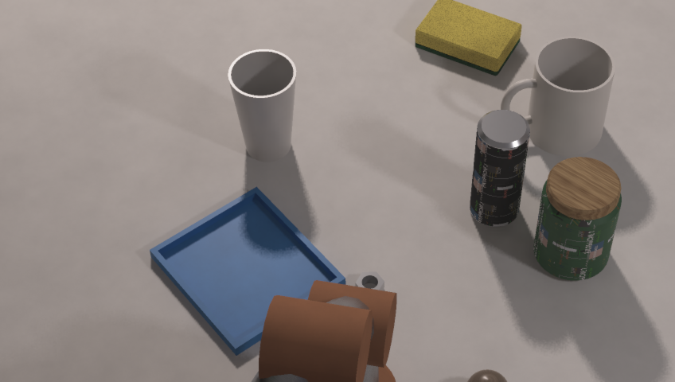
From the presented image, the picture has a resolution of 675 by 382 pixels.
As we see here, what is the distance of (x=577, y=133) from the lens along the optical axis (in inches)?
57.25

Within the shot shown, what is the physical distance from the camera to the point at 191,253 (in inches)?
55.20

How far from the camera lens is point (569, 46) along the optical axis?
146.6cm

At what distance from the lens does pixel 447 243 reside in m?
1.408

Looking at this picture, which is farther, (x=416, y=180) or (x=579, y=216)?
(x=416, y=180)

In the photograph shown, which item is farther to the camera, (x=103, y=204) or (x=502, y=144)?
(x=103, y=204)

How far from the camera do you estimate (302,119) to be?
152.6 centimetres

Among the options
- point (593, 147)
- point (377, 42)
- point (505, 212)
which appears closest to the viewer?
point (505, 212)

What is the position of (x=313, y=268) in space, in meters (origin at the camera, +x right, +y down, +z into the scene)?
(-0.025, 0.081, 1.387)

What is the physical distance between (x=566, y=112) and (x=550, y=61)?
7.6cm

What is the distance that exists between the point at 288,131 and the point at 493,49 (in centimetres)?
27.2

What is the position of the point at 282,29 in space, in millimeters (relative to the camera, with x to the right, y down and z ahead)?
(-67, -197, 1622)

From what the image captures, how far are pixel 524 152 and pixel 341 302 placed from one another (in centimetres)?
33.3

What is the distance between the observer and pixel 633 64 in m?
1.573

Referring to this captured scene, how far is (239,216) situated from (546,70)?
379mm

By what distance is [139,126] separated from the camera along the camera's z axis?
4.997 ft

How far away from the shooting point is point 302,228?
1.425 metres
